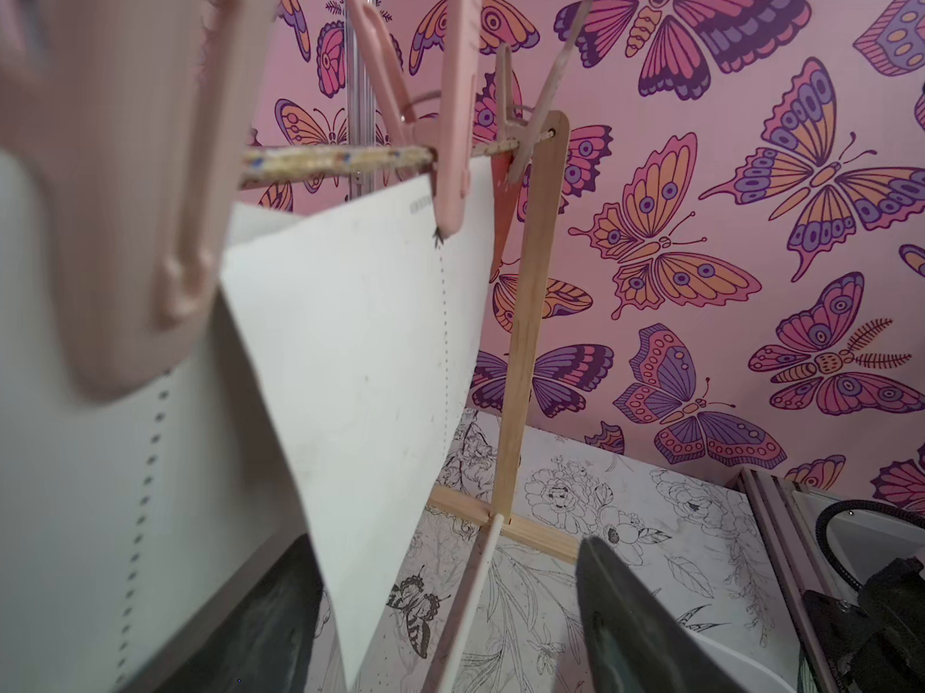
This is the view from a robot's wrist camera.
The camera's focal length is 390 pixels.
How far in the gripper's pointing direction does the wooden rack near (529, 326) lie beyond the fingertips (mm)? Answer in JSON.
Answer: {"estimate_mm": 287}
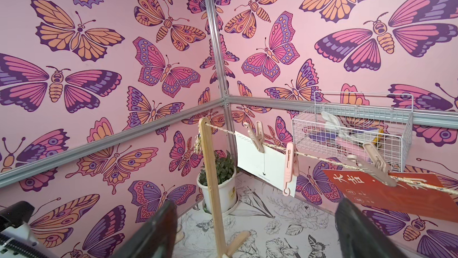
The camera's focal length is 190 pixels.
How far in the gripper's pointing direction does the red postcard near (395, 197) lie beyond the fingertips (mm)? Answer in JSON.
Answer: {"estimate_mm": 106}
